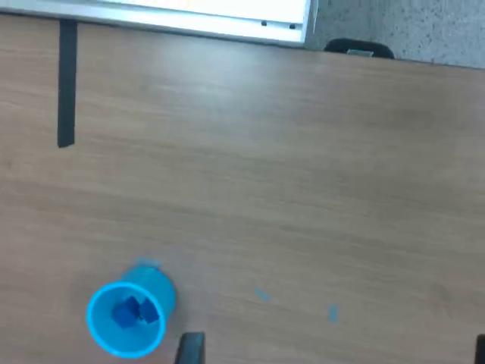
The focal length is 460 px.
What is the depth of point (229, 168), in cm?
58.2
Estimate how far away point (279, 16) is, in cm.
47.9
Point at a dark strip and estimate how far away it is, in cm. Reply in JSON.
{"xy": [68, 26], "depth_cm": 57.3}
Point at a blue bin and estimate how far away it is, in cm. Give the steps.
Location: (120, 330)
Edge pixels: (114, 282), (156, 347)
Apparent size = sqrt((156 - 114)^2 + (347 - 282)^2) = 77 px
True size ≈ 9.4 cm
Distance = focal length * true size / apparent size = 460 * 9.4 / 77 = 56.2 cm
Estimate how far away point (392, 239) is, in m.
0.57
